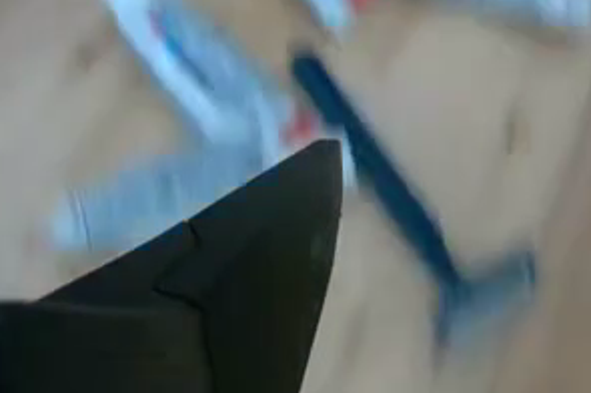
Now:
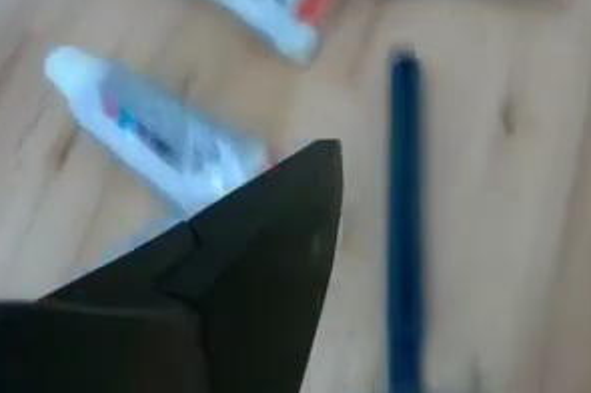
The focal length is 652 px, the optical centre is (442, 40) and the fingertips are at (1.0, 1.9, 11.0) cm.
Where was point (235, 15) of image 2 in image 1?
out of view
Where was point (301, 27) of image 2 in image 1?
[344, 6]
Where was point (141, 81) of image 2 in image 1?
[185, 10]
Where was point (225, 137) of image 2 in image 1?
[258, 84]
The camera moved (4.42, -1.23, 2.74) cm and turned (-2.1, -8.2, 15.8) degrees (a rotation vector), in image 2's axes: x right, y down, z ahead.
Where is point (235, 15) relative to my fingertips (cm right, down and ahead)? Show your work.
In image 1: out of view, so can't triangulate
Depth: about 24.8 cm
Right of the camera = (x - centre x) * depth / focal length = (235 - 442) * 24.8 / 652 = -7.9 cm
Down from the camera = (y - centre y) * depth / focal length = (15 - 40) * 24.8 / 652 = -1.0 cm
From the fingertips = (right, down, depth) - fingertips = (-7.9, -1.0, 24.8) - (1.0, 1.9, 11.0) = (-8.9, -2.9, 13.8) cm
Is that point where the fingertips would close? no
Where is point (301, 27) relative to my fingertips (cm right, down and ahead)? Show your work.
In image 1: (344, 6)
Lens distortion: small
Corrected for the turn = (344, 6) rotated by (2.1, 8.2, -15.8) degrees = (428, -2)
Shift in x = 428 - 301 = 127 px
Pixels from centre = 428 - 442 = -14 px
Depth = (focal length * move right - pixels from centre * move ahead) / shift = (652 * 4.42 - (-14) * 2.74) / 127 = (2881.84 - (-38.36)) / 127 = 2920.2 / 127 = 23.0 cm
Right of the camera = (x - centre x) * depth / focal length = (301 - 442) * 23.0 / 652 = -5.0 cm
Down from the camera = (y - centre y) * depth / focal length = (27 - 40) * 23.0 / 652 = -0.5 cm
From the fingertips = (right, down, depth) - fingertips = (-5.0, -0.5, 23.0) - (1.0, 1.9, 11.0) = (-6.0, -2.4, 12.0) cm
Is that point where the fingertips would close? no
